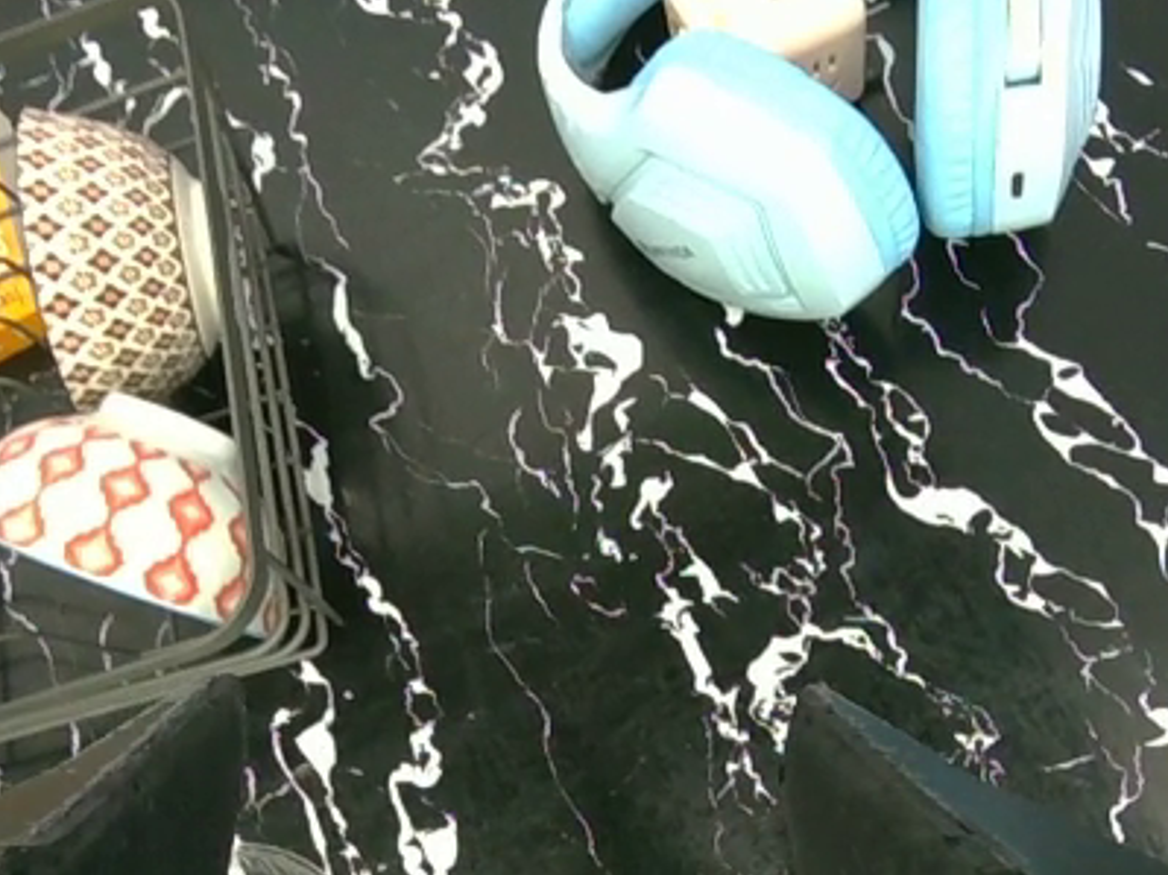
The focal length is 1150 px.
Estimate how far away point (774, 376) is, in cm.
42.9
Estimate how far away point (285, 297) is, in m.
0.495
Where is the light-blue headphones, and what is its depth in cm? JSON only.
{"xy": [753, 185], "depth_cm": 35.1}
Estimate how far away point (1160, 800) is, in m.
0.359
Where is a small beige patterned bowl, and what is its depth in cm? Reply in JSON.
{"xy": [115, 232], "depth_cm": 38.2}
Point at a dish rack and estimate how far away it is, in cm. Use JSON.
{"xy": [24, 656], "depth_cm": 48.3}
